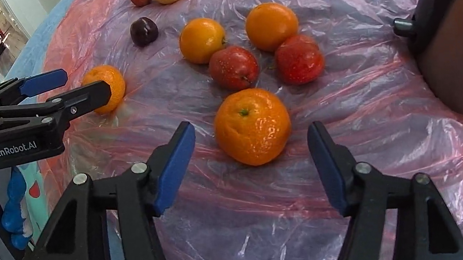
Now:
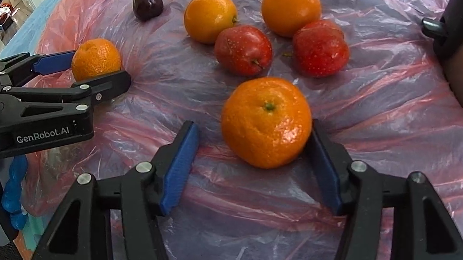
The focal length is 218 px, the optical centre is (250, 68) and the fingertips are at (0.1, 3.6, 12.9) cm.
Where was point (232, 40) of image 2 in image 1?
[222, 61]
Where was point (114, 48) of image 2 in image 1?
[118, 73]
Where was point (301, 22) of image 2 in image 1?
[281, 38]
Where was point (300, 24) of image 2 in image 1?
[280, 40]
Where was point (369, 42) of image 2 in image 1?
[343, 48]
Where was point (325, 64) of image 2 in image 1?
[303, 73]
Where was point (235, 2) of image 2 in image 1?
[222, 24]
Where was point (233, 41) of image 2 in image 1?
[224, 62]
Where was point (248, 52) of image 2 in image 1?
[237, 69]
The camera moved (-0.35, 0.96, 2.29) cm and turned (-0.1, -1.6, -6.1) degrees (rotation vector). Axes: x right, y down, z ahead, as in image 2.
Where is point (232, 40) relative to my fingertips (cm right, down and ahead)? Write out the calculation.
Same point in image 1: (222, 61)
Lens distortion: small
With the camera's turn undone = (222, 61) rotated by (0.1, 1.6, 6.1) degrees = (229, 58)
Shift in y = 58 − 40 = 18 px
Pixels from centre = 58 − 68 = -10 px
Depth = (focal length × move down − pixels from centre × move ahead) ÷ shift = (218 × 0.96 − (-10) × 2.29) ÷ 18 = (209.28 − (-22.9)) ÷ 18 = 232.18 ÷ 18 = 12.9 cm
Right of the camera = (x − centre x) × depth ÷ focal length = (232 − 250) × 12.9 ÷ 218 = -1.1 cm
Down from the camera = (y − centre y) × depth ÷ focal length = (40 − 68) × 12.9 ÷ 218 = -1.7 cm
From the fingertips = (right, down, depth) − fingertips = (-1.1, -1.7, 12.9) − (0.1, 3.6, 12.9) = (-1.2, -5.3, 0.0) cm
Between the fingers? no
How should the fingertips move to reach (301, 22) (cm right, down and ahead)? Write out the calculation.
Same point in image 1: (281, 38)
Lens distortion: small
With the camera's turn undone = (281, 38) rotated by (0.1, 1.6, 6.1) degrees = (290, 41)
Shift in y = 41 − 22 = 19 px
Pixels from centre = 41 − 68 = -27 px
Depth = (focal length × move down − pixels from centre × move ahead) ÷ shift = (218 × 0.96 − (-27) × 2.29) ÷ 19 = (209.28 − (-61.83)) ÷ 19 = 271.11 ÷ 19 = 14.3 cm
Right of the camera = (x − centre x) × depth ÷ focal length = (301 − 250) × 14.3 ÷ 218 = 3.3 cm
Down from the camera = (y − centre y) × depth ÷ focal length = (22 − 68) × 14.3 ÷ 218 = -3.0 cm
From the fingertips = (right, down, depth) − fingertips = (3.3, -3.0, 14.3) − (0.1, 3.6, 12.9) = (3.2, -6.6, 1.4) cm
Between the fingers? no
